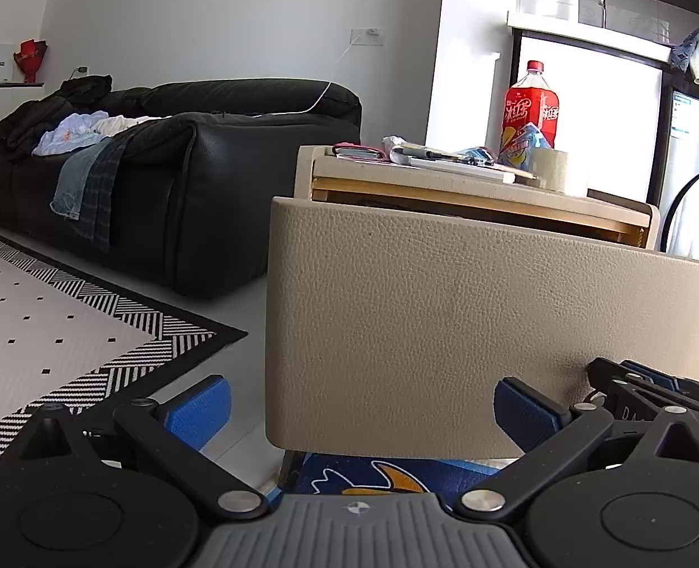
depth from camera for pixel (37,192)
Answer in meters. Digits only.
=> 1.293
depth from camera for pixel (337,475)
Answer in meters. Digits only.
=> 0.585
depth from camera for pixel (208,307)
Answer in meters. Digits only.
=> 1.094
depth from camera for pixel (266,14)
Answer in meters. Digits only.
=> 1.886
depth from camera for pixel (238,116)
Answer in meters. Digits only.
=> 1.111
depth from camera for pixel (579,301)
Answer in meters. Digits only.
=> 0.217
